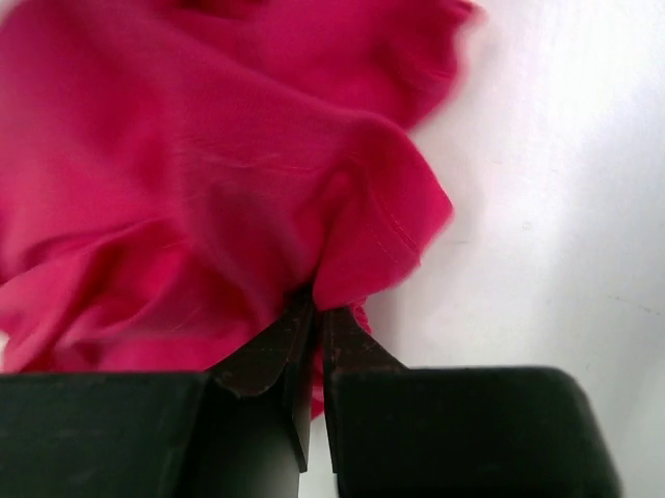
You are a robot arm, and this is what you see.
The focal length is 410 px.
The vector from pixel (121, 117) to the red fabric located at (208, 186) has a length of 41mm.
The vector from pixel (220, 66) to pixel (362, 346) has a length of 89mm.
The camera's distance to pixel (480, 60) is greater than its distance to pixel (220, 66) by 23mm.
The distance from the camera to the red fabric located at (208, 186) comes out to 124mm.
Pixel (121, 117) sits 133mm from the camera.
